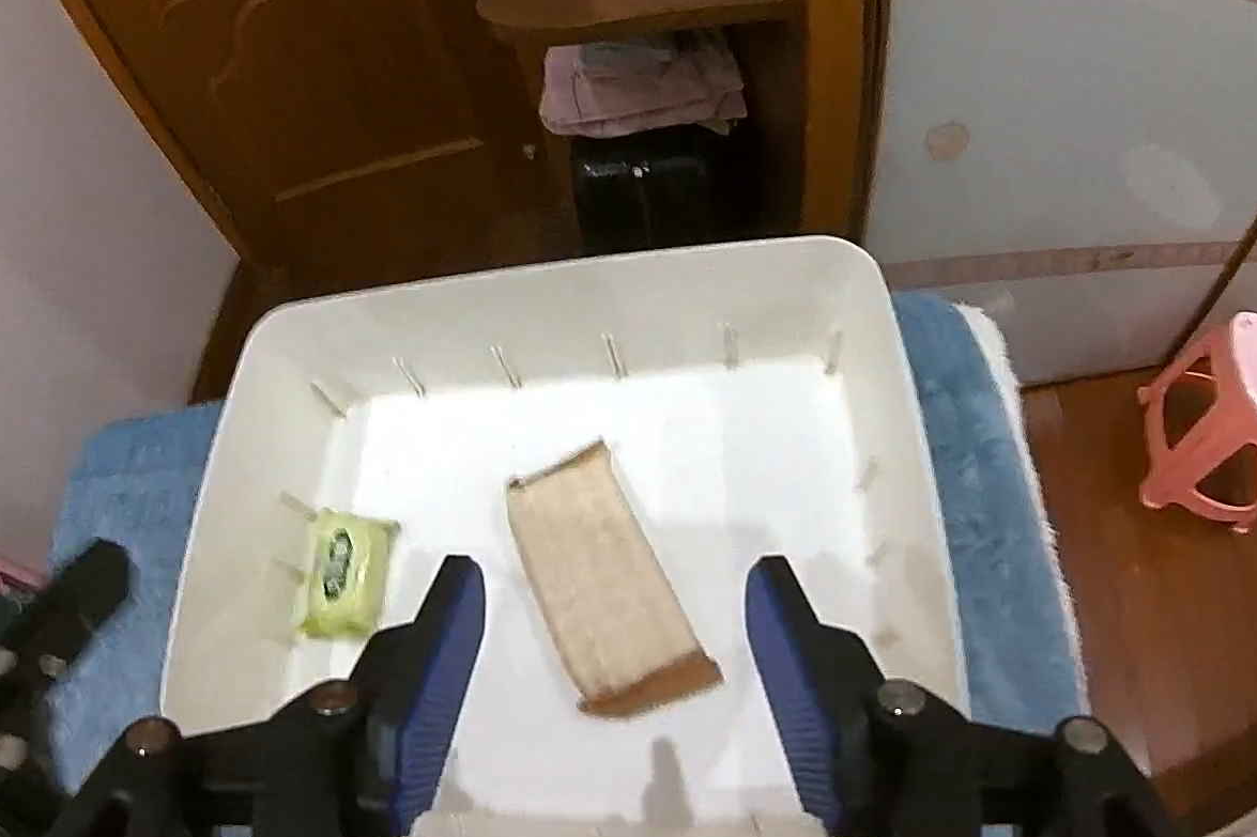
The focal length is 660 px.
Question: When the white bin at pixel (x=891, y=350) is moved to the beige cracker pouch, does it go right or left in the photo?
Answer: left

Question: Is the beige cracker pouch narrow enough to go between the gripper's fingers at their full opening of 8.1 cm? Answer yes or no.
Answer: yes

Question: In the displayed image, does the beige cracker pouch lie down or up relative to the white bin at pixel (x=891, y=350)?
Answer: down

